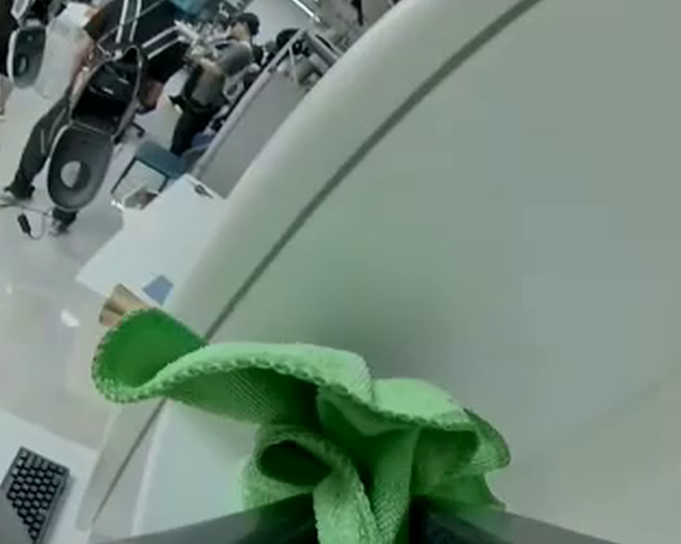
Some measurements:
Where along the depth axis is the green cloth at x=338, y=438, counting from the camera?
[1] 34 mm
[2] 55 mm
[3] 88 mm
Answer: [3] 88 mm
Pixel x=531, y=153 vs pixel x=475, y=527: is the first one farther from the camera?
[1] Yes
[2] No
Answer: [1] Yes
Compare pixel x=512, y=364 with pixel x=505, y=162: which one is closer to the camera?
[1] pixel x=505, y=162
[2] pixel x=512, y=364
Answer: [1] pixel x=505, y=162
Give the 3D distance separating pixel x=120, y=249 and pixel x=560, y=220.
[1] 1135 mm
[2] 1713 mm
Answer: [2] 1713 mm
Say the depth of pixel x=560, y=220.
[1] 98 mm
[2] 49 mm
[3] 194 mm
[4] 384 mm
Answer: [1] 98 mm
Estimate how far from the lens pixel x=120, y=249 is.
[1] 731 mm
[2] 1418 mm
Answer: [2] 1418 mm
